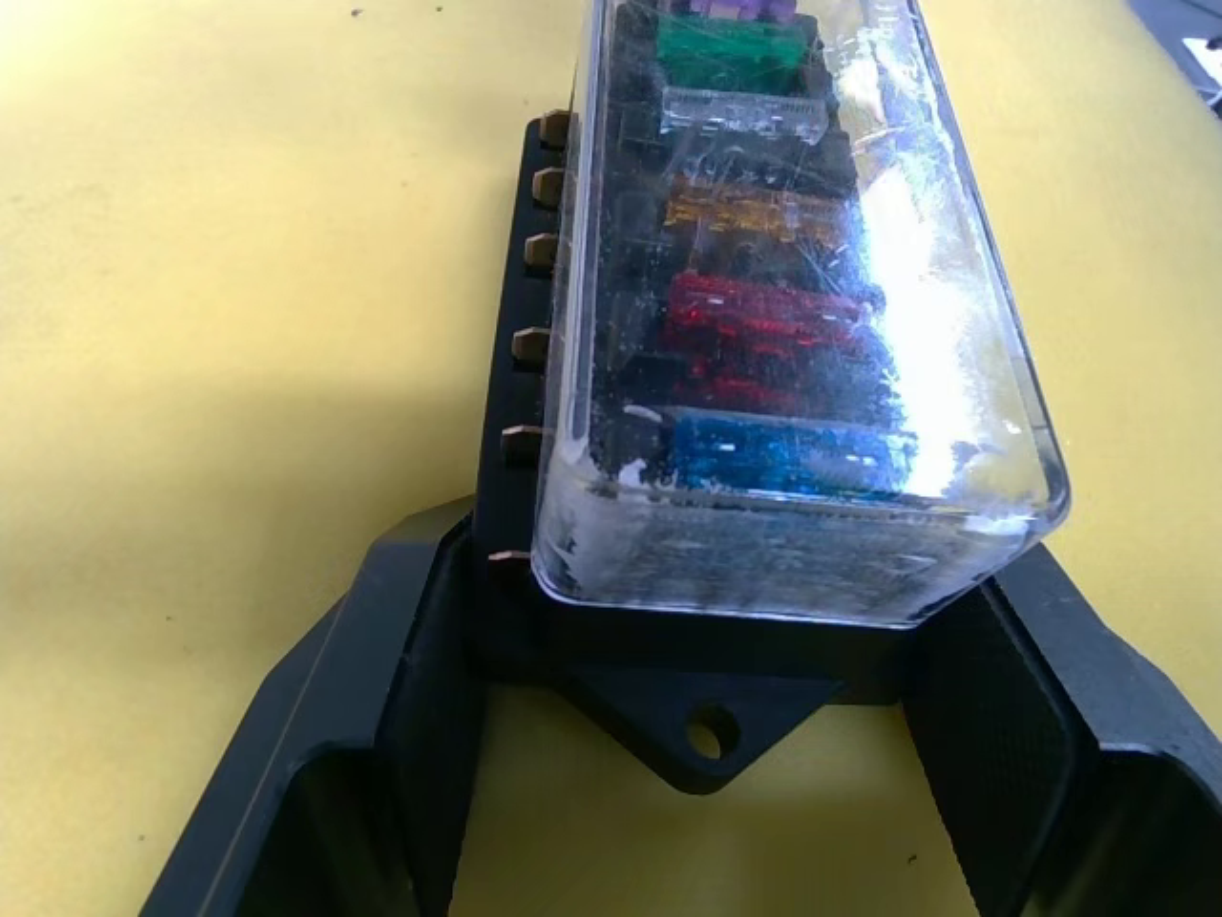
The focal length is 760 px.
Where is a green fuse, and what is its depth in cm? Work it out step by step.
Position in the image: (728, 56)
Opposite edges: (658, 49), (804, 62)
Size in pixels = √((804 - 658)² + (62 - 49)²) = 147 px
Real size ≈ 1.8 cm
Distance = focal length · real size / size in pixels = 760 · 1.8 / 147 = 9.3 cm
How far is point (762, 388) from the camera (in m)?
0.06
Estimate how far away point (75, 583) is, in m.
0.09
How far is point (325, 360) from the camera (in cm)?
11.2
